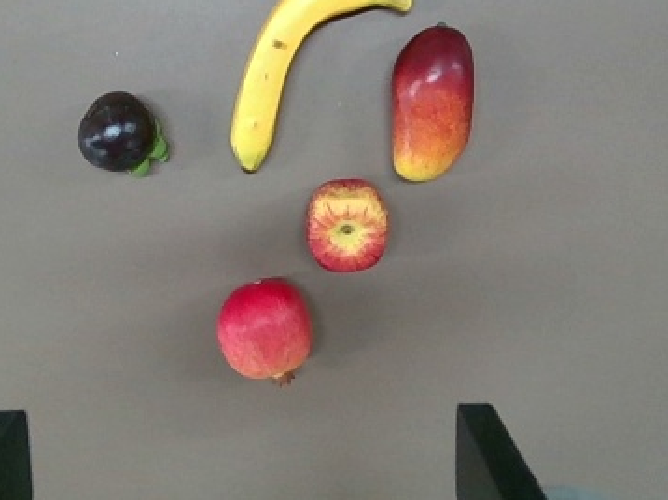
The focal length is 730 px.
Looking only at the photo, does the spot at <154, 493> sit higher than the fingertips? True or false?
false
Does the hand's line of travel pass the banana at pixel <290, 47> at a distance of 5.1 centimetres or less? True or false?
false
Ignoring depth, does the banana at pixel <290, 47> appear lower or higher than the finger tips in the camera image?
higher
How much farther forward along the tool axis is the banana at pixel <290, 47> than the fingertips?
approx. 402 millimetres
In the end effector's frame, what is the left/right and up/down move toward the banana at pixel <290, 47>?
right by 7 millimetres and up by 106 millimetres
